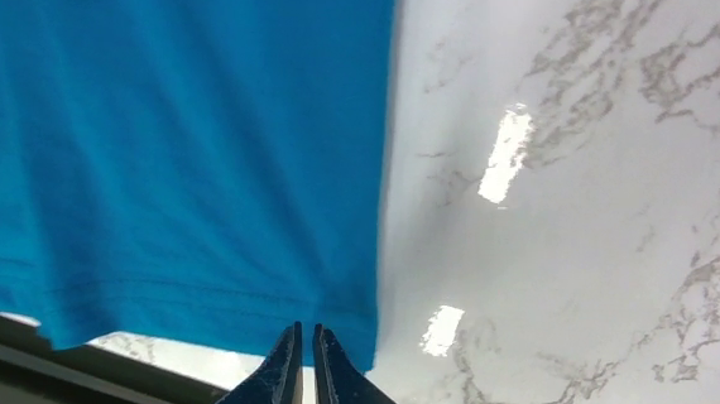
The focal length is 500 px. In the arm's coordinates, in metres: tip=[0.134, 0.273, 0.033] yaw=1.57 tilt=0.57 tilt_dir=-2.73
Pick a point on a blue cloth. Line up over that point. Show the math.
Blue cloth: pixel (148, 143)
Spot straight below the gripper: (320, 314)
Gap right in the picture ~ -0.056 m
Gap up in the picture ~ 0.055 m
Picture right, in the arm's axes = (cos(yaw), sin(yaw)) = (cos(1.57), sin(1.57)) = (0.001, 1.000)
Picture up, in the arm's axes = (-sin(yaw), cos(yaw)) = (-1.000, 0.001)
Move = gap right * picture right + gap up * picture up = -0.056 * (0.001, 1.000) + 0.055 * (-1.000, 0.001) = (-0.055, -0.056) m
New position = tip + move = (0.134, 0.273) + (-0.055, -0.056) = (0.079, 0.217) m
Distance to move = sqrt((-0.055)**2 + (-0.056)**2) = 0.078 m
Lined up already (within 0.02 m)? 0.078 >= 0.02, so no
